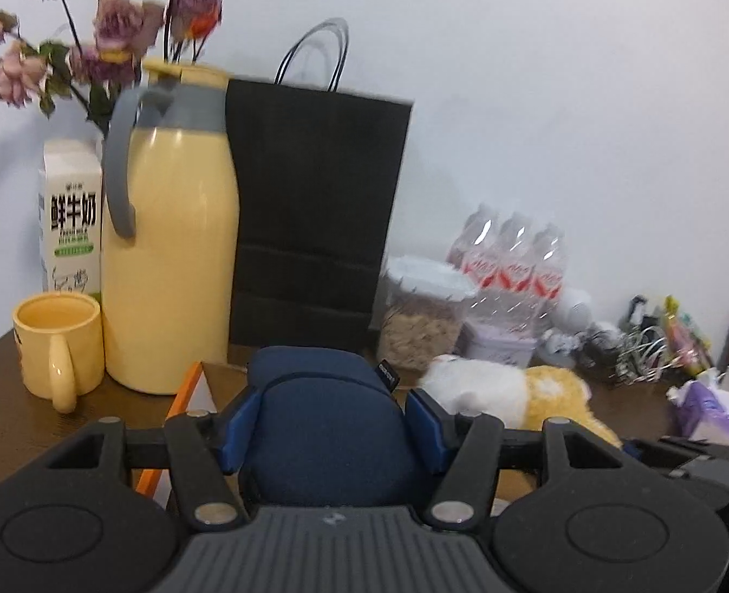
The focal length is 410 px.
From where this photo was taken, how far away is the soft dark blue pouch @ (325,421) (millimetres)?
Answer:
123 mm
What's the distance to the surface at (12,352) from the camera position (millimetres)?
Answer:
325 mm
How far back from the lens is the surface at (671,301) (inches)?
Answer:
26.7 in
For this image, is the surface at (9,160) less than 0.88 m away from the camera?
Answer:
Yes
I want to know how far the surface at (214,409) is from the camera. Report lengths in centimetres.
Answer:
31.8 cm
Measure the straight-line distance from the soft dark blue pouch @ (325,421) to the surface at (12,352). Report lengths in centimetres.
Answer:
43.5 cm
